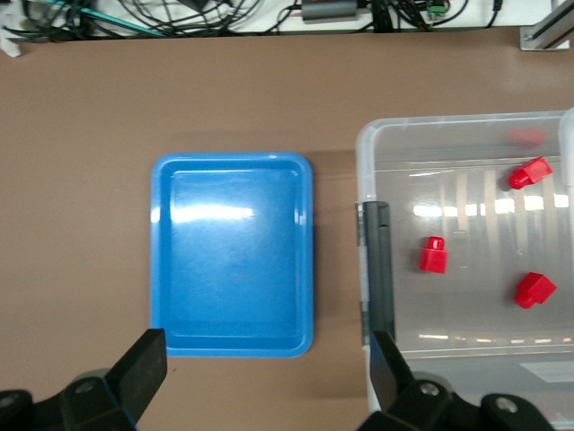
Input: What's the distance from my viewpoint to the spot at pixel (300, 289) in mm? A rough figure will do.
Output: 579
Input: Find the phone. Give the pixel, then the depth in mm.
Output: no phone visible
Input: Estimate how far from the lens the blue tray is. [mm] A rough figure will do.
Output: 594
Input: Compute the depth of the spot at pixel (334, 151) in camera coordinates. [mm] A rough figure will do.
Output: 596
